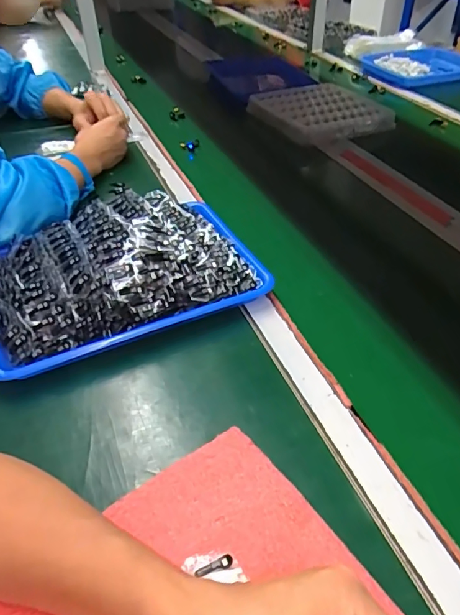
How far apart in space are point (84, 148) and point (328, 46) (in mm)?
1036

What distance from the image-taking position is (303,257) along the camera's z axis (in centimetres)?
111.1

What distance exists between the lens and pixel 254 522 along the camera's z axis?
37.0cm

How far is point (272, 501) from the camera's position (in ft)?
1.253

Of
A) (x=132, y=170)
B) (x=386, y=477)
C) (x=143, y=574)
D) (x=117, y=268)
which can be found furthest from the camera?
(x=132, y=170)

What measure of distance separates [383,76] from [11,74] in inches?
36.97

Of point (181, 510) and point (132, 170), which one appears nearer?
point (181, 510)

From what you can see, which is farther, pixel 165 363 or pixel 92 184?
pixel 92 184

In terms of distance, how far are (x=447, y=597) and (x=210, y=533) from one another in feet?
0.601

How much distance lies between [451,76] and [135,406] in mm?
1240

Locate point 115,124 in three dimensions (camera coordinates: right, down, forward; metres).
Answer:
(-0.208, -0.334, 0.845)

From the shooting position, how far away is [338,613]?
22.8cm

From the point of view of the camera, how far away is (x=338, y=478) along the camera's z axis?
403 mm

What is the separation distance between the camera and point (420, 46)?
136.4 cm

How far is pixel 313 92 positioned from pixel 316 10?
0.496m

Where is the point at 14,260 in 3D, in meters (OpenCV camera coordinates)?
(-0.275, -0.059, 0.599)

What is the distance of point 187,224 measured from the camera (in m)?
0.583

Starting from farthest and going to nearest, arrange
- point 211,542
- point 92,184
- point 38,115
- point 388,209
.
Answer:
point 388,209
point 38,115
point 92,184
point 211,542

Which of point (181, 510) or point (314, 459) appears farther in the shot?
point (314, 459)

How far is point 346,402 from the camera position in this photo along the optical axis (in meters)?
0.471

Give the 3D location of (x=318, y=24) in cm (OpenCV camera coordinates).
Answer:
(27.8, -89.0, 142.7)

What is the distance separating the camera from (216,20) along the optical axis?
2.183 meters

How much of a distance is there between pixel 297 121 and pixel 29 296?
27.73 inches
